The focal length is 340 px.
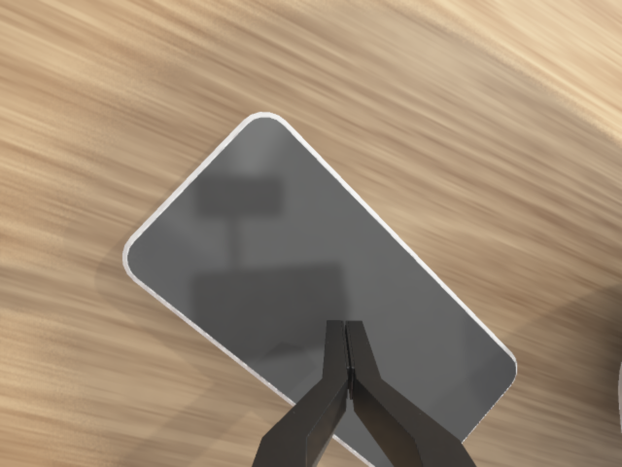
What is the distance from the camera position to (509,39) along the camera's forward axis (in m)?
0.14

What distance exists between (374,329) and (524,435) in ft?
0.33

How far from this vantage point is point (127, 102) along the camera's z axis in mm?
113

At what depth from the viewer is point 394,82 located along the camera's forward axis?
13.0 cm

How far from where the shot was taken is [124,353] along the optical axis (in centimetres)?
12.1

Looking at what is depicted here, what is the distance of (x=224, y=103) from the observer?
0.390ft

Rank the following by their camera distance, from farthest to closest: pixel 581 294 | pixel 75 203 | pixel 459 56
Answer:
pixel 581 294
pixel 459 56
pixel 75 203

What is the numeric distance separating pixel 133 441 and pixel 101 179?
9.4 cm

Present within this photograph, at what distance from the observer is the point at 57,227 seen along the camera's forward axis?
0.11 m

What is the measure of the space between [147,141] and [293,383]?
0.326 ft

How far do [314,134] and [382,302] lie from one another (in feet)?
0.22

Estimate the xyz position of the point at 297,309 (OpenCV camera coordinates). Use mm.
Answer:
(-5, 27, 123)

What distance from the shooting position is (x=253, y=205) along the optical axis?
11.6 centimetres

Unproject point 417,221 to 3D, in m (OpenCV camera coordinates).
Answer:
(0.043, -0.005, 0.137)

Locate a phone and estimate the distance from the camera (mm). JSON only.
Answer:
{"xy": [303, 268], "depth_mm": 122}

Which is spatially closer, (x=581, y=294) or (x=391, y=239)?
(x=391, y=239)

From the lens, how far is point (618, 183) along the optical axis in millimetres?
155

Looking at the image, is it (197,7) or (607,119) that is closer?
(197,7)
